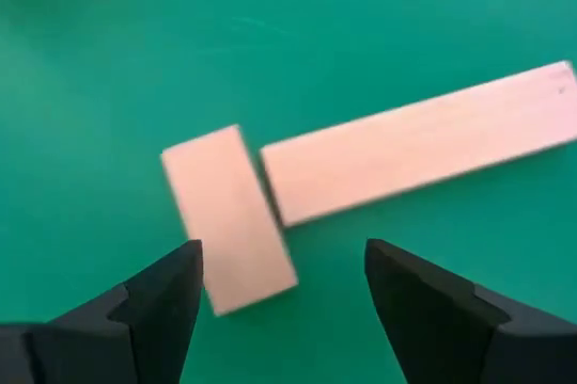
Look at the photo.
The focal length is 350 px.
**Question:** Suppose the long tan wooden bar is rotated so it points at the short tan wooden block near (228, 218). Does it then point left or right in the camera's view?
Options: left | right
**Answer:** left

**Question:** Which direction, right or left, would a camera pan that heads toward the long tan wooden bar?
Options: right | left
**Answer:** right

